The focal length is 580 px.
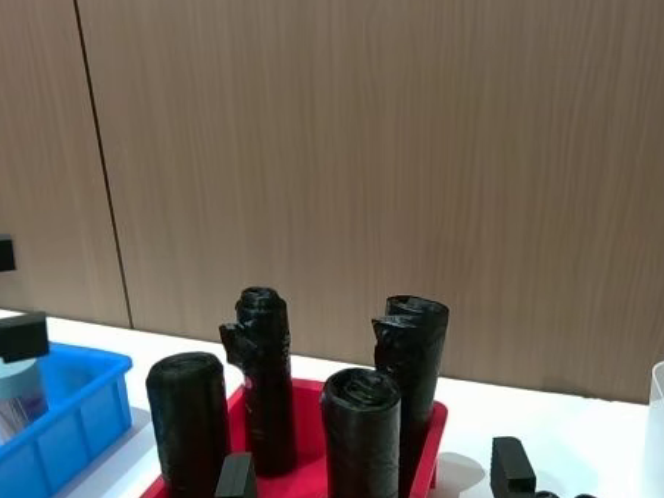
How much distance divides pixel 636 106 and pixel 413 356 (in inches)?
11.80

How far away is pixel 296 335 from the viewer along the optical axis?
692 millimetres

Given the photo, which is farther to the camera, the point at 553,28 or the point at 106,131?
the point at 106,131

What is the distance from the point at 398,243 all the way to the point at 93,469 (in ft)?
1.18

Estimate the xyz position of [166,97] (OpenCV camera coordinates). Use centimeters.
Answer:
(-18.1, -16.6, 65.5)

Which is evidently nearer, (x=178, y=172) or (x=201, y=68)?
(x=201, y=68)

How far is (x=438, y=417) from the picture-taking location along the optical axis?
442 millimetres

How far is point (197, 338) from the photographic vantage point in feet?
2.44

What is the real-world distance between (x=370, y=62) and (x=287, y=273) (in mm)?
249

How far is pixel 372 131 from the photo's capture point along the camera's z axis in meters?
0.58

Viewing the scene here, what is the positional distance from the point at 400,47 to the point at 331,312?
0.29 metres

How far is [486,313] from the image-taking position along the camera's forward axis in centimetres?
60.0

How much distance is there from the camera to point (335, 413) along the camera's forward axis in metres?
0.30

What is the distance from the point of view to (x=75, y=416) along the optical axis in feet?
1.60

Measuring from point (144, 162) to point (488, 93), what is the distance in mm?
396

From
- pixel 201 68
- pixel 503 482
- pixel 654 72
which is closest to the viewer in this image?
pixel 503 482

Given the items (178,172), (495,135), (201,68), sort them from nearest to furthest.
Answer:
(495,135) < (201,68) < (178,172)

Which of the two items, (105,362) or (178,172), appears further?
(178,172)

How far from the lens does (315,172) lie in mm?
620

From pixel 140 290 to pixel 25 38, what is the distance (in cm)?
32.0

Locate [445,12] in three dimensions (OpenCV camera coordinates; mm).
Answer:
(103, -213, 527)

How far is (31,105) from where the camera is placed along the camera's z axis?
720mm

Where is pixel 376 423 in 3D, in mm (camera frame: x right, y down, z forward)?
(23, 91, 297)
